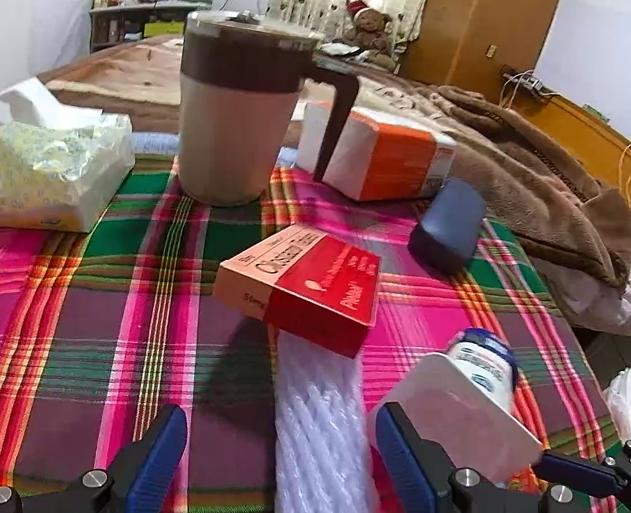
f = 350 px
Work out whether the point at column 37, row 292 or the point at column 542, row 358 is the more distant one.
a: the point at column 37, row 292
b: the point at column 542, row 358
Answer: b
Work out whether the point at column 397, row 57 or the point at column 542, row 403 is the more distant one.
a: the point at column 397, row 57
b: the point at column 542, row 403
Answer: a
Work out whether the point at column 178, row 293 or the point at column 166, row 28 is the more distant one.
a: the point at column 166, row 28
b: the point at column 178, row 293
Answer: a
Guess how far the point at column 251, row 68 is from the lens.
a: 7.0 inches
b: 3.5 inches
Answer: a
